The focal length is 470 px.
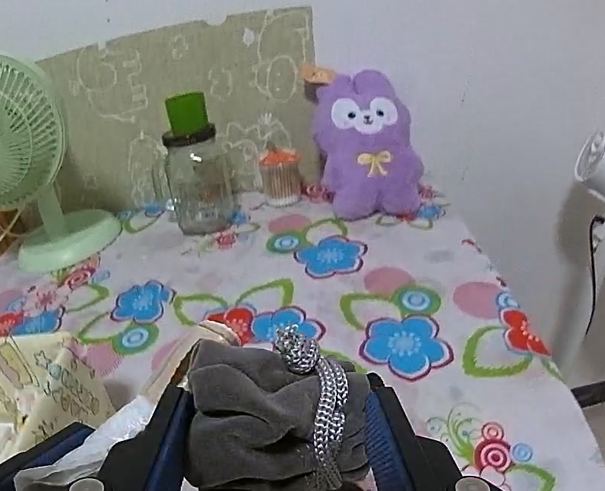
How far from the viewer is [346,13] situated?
0.634 metres

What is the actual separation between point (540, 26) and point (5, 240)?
3.260ft

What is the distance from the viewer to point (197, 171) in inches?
23.31

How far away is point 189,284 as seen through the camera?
20.53 inches

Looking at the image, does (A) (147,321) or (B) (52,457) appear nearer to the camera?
(B) (52,457)

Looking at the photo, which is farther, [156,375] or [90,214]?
[90,214]

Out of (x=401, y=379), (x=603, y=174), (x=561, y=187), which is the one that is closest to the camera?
(x=401, y=379)

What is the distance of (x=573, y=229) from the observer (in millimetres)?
816

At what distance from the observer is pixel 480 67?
2.211ft

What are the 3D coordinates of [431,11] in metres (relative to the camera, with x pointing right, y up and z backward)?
(0.198, 0.360, -0.632)

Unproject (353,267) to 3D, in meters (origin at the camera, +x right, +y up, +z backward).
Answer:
(0.056, -0.024, -0.517)

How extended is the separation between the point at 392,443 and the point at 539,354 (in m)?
0.333

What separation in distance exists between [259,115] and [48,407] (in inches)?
21.93

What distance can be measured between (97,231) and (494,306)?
1.780 feet

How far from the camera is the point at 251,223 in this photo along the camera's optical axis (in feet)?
2.115

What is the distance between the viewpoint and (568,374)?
3.390 feet

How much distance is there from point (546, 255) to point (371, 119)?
19.22 inches

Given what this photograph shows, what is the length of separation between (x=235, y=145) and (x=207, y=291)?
30.5 cm

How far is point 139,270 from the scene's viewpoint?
1.849 feet

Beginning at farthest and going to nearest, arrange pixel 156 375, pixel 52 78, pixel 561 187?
pixel 561 187
pixel 52 78
pixel 156 375

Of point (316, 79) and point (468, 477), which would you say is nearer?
point (468, 477)

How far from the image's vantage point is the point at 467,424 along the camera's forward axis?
0.311m

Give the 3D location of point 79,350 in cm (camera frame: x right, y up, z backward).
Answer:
(-15.6, -7.2, -29.5)
